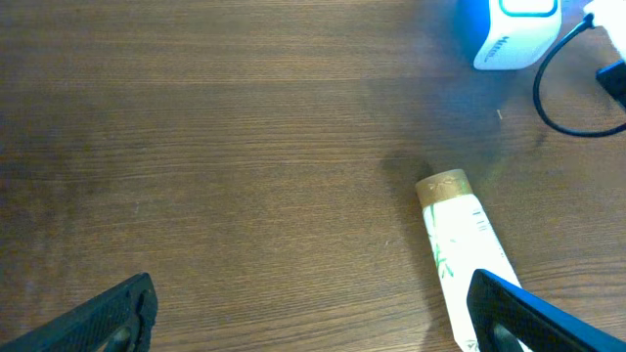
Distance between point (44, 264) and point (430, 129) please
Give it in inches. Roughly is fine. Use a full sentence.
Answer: As the crow flies, point (44, 264) to point (430, 129) is 16 in.
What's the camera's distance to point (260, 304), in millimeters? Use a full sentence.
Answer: Point (260, 304) appears at a camera distance of 281 mm.
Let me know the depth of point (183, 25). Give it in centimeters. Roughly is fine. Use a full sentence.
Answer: Point (183, 25) sits 38 cm from the camera.
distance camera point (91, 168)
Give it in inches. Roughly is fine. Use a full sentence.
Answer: Point (91, 168) has a depth from the camera of 12 in.
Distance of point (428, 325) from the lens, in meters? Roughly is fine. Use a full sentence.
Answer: Seen from the camera, point (428, 325) lies at a depth of 0.29 m.
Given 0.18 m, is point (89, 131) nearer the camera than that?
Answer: no
